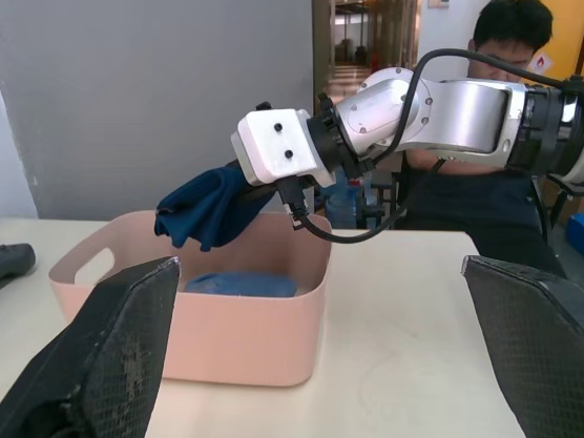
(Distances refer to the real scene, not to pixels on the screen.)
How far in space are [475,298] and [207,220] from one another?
282 millimetres

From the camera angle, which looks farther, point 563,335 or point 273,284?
point 273,284

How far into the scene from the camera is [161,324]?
8.5cm

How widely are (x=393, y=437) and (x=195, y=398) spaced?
0.157 m

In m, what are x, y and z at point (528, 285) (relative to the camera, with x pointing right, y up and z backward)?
(0.043, -0.012, -0.075)

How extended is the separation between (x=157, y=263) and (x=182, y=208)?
27.7cm

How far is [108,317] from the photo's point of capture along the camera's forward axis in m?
0.066

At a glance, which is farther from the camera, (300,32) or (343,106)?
(300,32)

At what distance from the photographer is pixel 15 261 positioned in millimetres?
513

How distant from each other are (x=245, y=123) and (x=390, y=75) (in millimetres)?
119

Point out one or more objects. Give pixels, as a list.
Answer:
- person [501,51]

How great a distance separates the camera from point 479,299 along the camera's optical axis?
0.301ft

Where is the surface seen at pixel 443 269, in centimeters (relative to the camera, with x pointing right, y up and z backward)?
(18.7, -6.2, -51.8)

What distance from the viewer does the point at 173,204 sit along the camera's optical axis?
358mm

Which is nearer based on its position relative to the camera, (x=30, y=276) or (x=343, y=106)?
(x=343, y=106)

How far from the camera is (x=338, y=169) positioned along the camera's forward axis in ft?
1.066

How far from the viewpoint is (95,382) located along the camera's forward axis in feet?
0.189

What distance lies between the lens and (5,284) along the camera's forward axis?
0.517m
